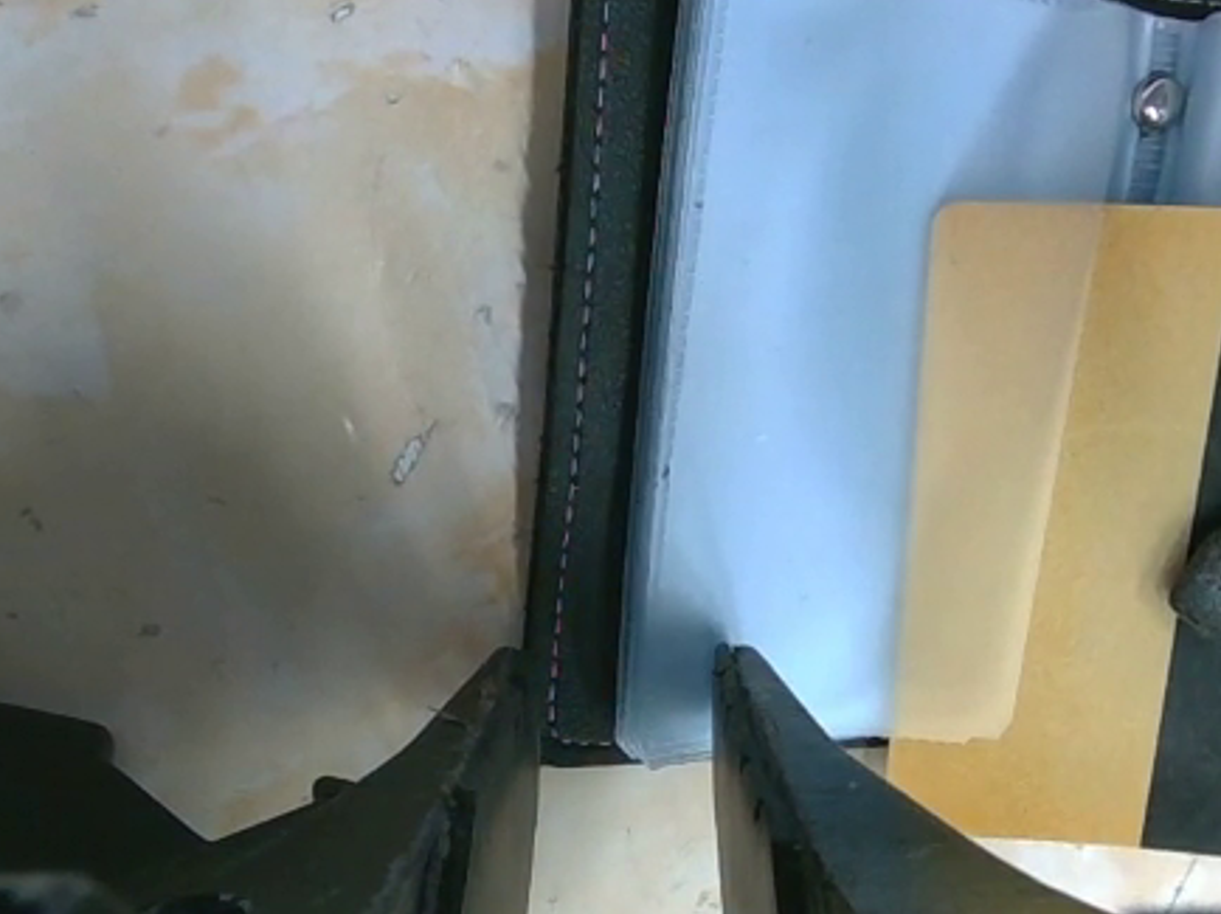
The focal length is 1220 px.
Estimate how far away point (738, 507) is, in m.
0.145
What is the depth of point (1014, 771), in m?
0.163
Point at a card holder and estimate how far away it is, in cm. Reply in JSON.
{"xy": [820, 409], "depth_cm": 14.5}
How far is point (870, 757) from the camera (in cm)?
16.8
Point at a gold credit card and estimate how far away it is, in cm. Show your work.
Location: (1095, 493)
Edges: (1118, 844), (1177, 206)
Span in the image = √((1177 − 1118)² + (844 − 206)²) = 641 px
True span ≈ 8.4 cm
Depth = focal length × true span / span in the image = 1220 × 8.4 / 641 = 16.0 cm
